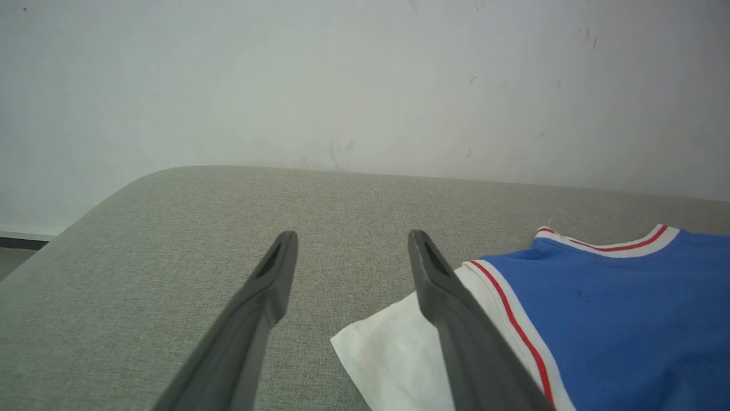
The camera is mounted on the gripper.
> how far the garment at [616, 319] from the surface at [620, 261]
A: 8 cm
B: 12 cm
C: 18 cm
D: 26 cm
A: 8 cm
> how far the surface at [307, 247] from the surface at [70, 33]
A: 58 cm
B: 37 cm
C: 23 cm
A: 58 cm
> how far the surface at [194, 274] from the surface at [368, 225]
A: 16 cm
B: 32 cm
A: 16 cm
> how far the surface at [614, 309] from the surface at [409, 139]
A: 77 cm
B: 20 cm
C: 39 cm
C: 39 cm
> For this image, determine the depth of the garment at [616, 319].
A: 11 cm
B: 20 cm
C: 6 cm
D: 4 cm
B: 20 cm
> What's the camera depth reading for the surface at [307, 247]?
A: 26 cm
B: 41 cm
A: 26 cm
